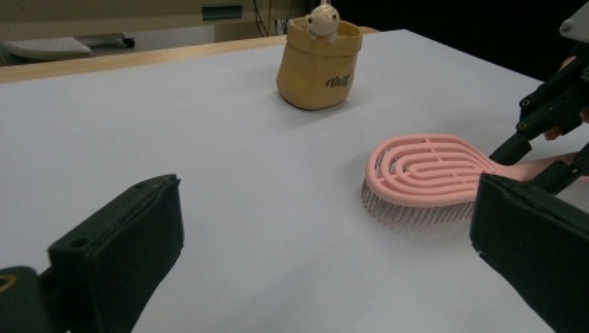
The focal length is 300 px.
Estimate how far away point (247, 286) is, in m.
0.166
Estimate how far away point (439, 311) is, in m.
0.168
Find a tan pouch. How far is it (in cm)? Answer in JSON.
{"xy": [320, 64], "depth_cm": 29.2}
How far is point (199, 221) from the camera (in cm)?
19.5
